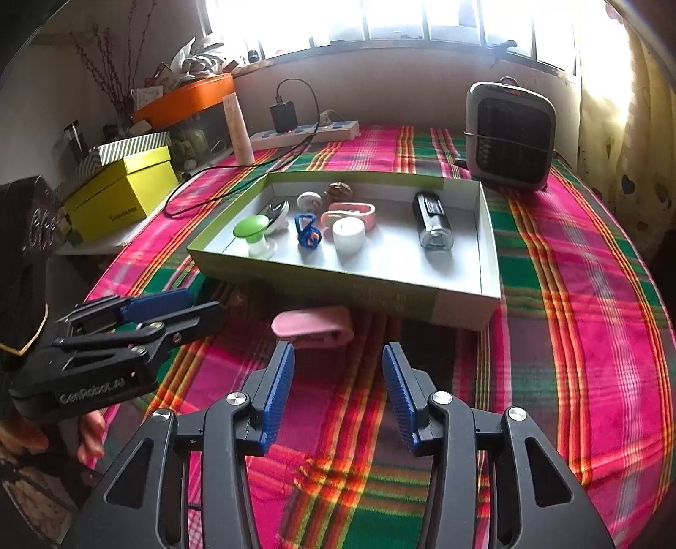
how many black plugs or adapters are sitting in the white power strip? one black one
Quick one: depth of the point at [188, 191] (inches)? 16.0 inches
In this picture, how far from the camera is the point at [513, 324] (inches)? 5.8 inches
Tell which is farther away: the box @ [380, 291] or the point at [470, 132]. The point at [470, 132]
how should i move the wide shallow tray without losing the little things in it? hold it by both sides and keep it level so nothing slides or tips over.
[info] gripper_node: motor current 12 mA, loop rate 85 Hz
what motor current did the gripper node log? the gripper node logged a motor current of 12 mA.
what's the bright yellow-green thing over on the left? a box with a striped lid
